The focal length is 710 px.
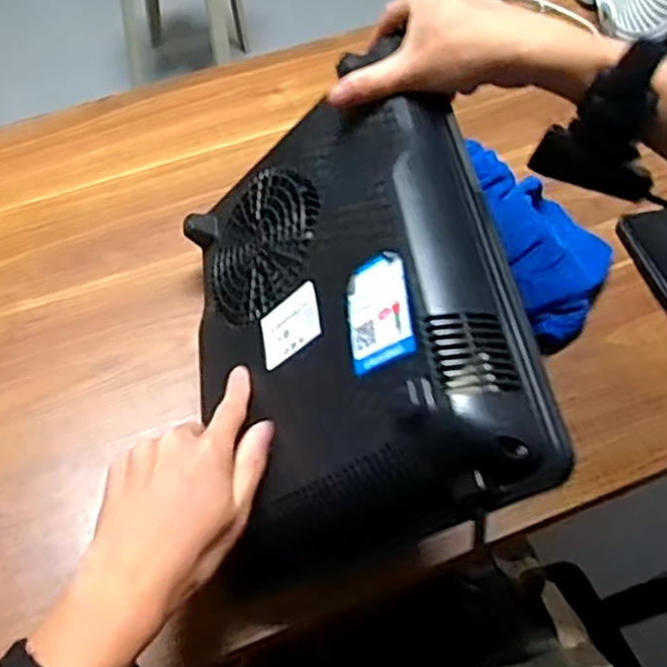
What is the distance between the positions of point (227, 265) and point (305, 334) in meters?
0.12

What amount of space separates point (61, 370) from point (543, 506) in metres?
0.41

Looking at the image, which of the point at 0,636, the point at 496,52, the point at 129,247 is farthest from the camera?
the point at 129,247

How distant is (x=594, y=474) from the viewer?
1.973ft

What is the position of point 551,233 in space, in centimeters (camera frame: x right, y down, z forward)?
(19.0, -9.2, 65.0)

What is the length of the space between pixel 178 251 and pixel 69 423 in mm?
190

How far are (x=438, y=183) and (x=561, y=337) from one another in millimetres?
244

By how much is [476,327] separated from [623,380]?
11.89 inches

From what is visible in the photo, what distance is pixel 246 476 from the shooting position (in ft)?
1.43

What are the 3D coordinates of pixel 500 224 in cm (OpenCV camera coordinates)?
(14.4, -9.9, 64.1)

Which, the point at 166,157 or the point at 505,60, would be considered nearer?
the point at 505,60

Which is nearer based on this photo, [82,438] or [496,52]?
[496,52]

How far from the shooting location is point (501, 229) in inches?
25.25

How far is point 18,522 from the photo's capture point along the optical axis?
54.4 centimetres

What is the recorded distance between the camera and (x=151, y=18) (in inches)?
71.50

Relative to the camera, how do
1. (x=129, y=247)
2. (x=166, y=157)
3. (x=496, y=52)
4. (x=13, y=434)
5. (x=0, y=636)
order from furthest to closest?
(x=166, y=157) → (x=129, y=247) → (x=13, y=434) → (x=0, y=636) → (x=496, y=52)

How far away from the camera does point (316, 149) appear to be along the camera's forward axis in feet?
1.70

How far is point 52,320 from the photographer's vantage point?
0.63 metres

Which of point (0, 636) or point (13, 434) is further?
point (13, 434)

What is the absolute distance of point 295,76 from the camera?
0.81m

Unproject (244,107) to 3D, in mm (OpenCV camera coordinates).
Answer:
(-103, -261, 789)

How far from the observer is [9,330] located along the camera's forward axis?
62.4 centimetres

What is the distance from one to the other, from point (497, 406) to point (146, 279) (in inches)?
15.45
